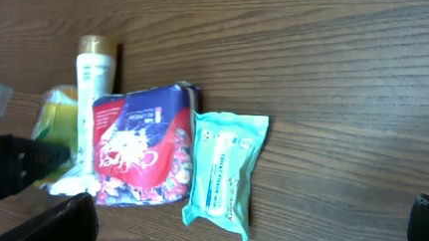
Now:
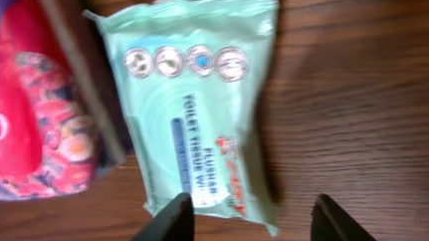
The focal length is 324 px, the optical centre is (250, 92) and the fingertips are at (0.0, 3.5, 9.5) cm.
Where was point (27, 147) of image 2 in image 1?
[160, 172]
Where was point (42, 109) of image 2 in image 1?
[176, 154]
